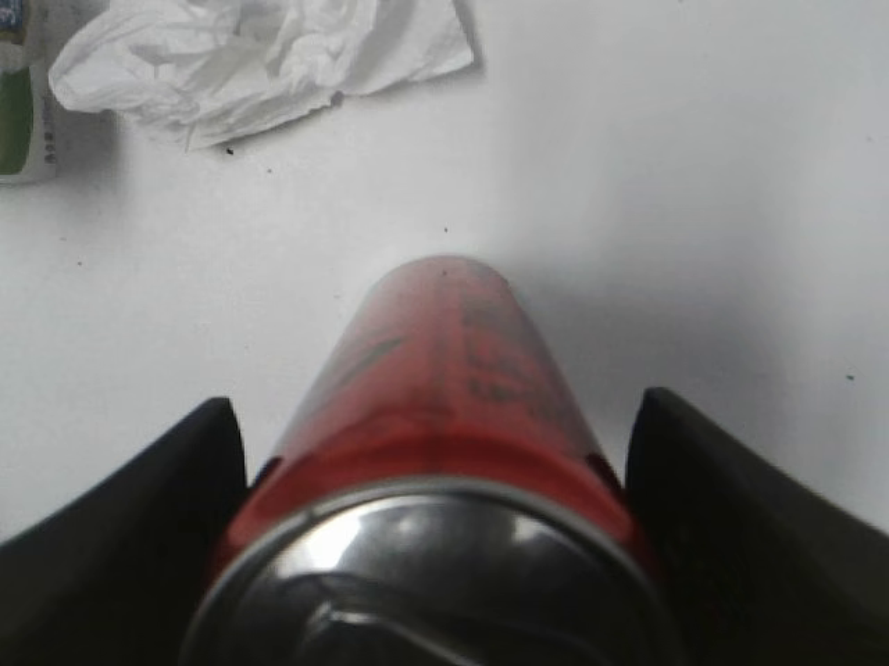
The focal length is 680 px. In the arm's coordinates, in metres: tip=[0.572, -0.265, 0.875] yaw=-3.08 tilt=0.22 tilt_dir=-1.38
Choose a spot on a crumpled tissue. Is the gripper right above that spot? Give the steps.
Crumpled tissue: at (266, 63)
Going straight down, the gripper lands at: (440, 450)
Offset right in the image ≈ -0.044 m
Offset up in the image ≈ 0.075 m
Image right, in the arm's axes = (cos(yaw), sin(yaw)) = (cos(-3.08), sin(-3.08)) = (-0.998, -0.062)
Image up, in the arm's axes = (-sin(yaw), cos(yaw)) = (0.062, -0.998)
Move = offset right × image right + offset up × image up = -0.044 × (-0.998, -0.062) + 0.075 × (0.062, -0.998) = (0.049, -0.072) m
New position = tip + move = (0.572, -0.265) + (0.049, -0.072) = (0.621, -0.337) m
Distance to move = √(0.049² + (-0.072)²) = 0.087 m
Lined up (within 0.02 m)? 0.087 ≥ 0.02, so no
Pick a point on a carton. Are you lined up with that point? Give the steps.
Carton: at (25, 97)
Going straight down, the gripper lands at: (440, 450)
Offset right in the image ≈ -0.112 m
Offset up in the image ≈ 0.067 m
Image right, in the arm's axes = (cos(yaw), sin(yaw)) = (cos(-3.08), sin(-3.08)) = (-0.998, -0.062)
Image up, in the arm's axes = (-sin(yaw), cos(yaw)) = (0.062, -0.998)
Move = offset right × image right + offset up × image up = -0.112 × (-0.998, -0.062) + 0.067 × (0.062, -0.998) = (0.116, -0.060) m
New position = tip + move = (0.572, -0.265) + (0.116, -0.060) = (0.688, -0.325) m
Distance to move = √(0.116² + (-0.060)²) = 0.131 m
Lined up (within 0.02 m)? 0.131 ≥ 0.02, so no
